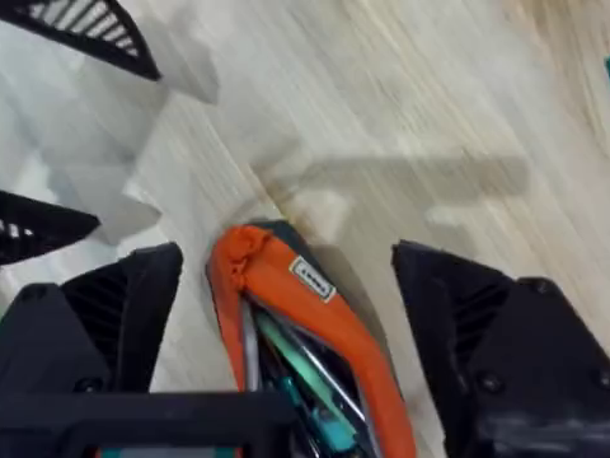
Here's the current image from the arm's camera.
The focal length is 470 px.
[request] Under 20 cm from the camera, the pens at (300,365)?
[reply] no
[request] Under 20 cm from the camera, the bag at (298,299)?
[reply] no
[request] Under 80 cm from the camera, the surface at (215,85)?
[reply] yes
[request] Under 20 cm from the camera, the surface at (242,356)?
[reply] no
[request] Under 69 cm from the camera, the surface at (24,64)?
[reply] yes
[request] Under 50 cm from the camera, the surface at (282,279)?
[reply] yes
